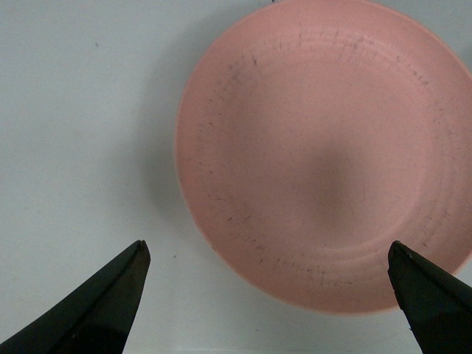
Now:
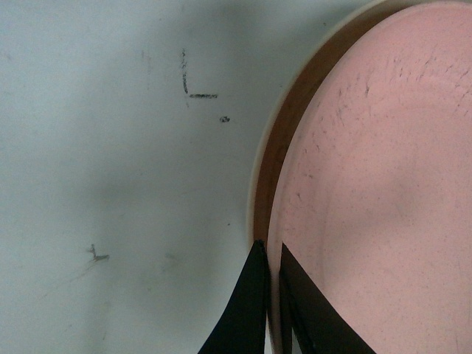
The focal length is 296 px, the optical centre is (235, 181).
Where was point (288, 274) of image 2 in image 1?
on the gripper
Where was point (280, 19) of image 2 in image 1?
out of view
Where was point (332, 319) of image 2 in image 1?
on the gripper
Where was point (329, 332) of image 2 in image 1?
on the gripper
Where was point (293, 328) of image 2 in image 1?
on the gripper
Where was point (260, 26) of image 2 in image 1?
out of view
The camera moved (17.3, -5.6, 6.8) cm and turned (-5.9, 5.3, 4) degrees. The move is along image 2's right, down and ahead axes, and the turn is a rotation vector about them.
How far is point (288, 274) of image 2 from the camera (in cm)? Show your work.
Same point in image 1: it moves with the camera, so can't triangulate
Estimated depth ~ 8.1 cm
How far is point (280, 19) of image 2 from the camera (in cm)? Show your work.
Same point in image 1: out of view, so can't triangulate
Estimated depth ~ 18.4 cm
